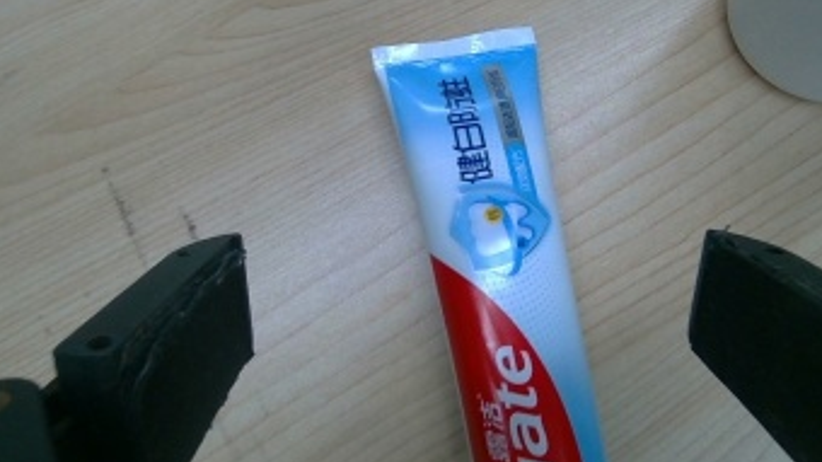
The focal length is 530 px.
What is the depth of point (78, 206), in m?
0.195
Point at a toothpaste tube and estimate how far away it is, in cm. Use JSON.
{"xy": [501, 301], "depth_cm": 15.4}
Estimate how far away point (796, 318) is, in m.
0.074
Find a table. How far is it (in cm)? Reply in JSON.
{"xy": [146, 83], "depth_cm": 20.1}
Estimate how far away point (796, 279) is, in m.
0.075
